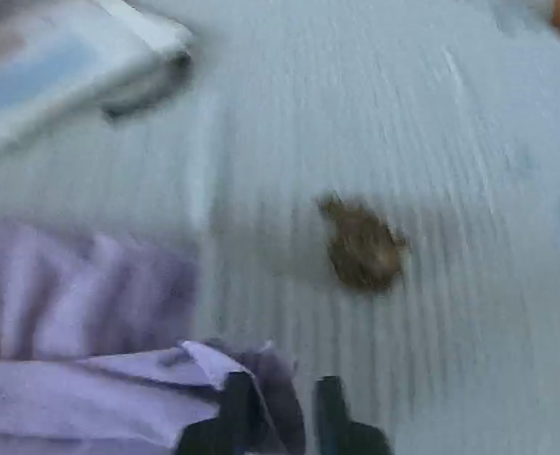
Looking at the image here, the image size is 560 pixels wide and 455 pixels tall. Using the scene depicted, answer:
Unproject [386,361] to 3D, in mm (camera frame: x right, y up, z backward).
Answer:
(50, -61, -195)

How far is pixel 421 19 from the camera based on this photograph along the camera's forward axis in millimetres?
376

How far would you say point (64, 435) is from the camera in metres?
0.151

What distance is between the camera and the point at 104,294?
0.625 ft

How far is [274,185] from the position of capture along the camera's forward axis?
249 mm

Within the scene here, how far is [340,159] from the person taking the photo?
264 millimetres

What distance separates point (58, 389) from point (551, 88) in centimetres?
42.8

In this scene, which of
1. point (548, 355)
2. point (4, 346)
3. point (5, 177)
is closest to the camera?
point (4, 346)

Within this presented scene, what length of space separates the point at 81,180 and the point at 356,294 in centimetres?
17.1

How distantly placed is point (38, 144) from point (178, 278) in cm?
14.8

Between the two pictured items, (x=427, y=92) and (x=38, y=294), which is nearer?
(x=38, y=294)

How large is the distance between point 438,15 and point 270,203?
295 mm

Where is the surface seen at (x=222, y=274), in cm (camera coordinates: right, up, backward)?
(-2.8, -2.3, -21.7)

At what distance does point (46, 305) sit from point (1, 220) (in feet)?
0.247

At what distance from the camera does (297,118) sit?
282mm

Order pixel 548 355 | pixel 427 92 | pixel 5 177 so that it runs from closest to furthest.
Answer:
pixel 548 355
pixel 5 177
pixel 427 92

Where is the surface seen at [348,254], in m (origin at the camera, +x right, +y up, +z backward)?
(0.033, -0.013, -0.216)

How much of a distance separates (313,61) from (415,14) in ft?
0.480

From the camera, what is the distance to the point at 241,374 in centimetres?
12.3

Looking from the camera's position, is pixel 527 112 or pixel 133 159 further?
pixel 527 112

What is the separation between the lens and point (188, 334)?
0.648ft

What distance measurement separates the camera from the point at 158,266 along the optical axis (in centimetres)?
20.9

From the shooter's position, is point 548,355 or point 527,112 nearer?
point 548,355
